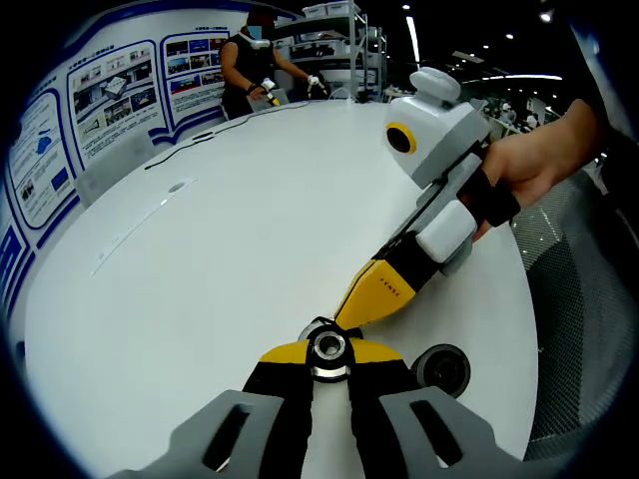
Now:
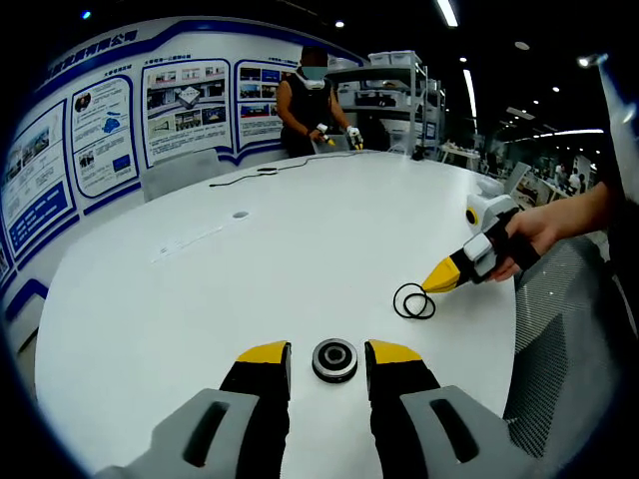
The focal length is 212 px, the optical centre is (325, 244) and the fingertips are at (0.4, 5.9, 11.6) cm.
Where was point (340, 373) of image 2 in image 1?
[337, 372]
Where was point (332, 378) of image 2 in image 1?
[328, 378]
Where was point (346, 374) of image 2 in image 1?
[342, 373]
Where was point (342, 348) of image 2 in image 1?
[336, 341]
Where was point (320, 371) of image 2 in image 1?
[316, 372]
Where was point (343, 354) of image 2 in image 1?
[337, 348]
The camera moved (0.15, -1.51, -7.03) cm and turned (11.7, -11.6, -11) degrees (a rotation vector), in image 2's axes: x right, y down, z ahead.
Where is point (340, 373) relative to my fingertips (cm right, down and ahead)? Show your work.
Same point in image 1: (337, 372)
Lens distortion: too large to triangulate
Depth by eye ≈ 16.1 cm
Right of the camera ≈ 1.4 cm
Down from the camera ≈ 11.3 cm
From the fingertips = (right, down, depth) − fingertips = (1.4, 11.3, 16.1) − (0.4, 5.9, 11.6) = (1.0, 5.4, 4.5) cm
If I closed now, would that point be between the fingertips? no
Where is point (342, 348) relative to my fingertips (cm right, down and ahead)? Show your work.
Same point in image 1: (336, 341)
Lens distortion: too large to triangulate
Depth by eye ≈ 18.3 cm
Right of the camera ≈ 1.7 cm
Down from the camera ≈ 9.9 cm
From the fingertips = (right, down, depth) − fingertips = (1.7, 9.9, 18.3) − (0.4, 5.9, 11.6) = (1.3, 4.0, 6.7) cm
If I closed now, would that point be between the fingertips? no
